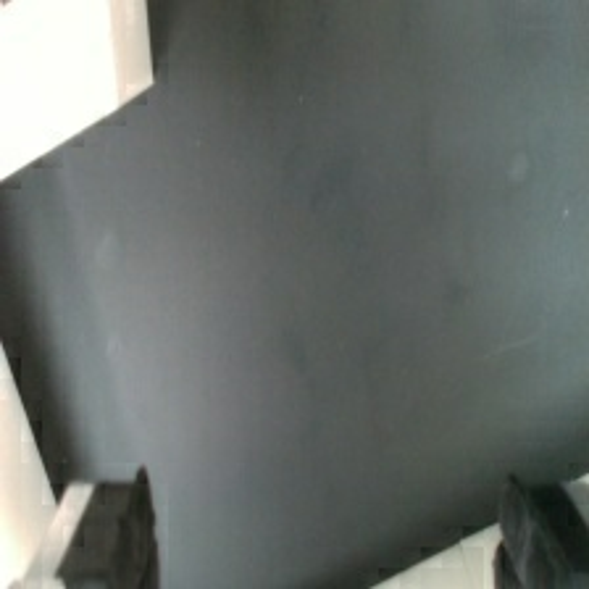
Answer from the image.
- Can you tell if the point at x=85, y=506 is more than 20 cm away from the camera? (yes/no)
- no
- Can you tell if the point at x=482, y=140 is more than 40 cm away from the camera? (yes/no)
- no
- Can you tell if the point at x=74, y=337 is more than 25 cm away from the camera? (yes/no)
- no
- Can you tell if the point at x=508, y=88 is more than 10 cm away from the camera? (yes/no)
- yes
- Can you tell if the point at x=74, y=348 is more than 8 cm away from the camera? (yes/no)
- yes
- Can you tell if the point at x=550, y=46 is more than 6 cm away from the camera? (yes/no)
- yes
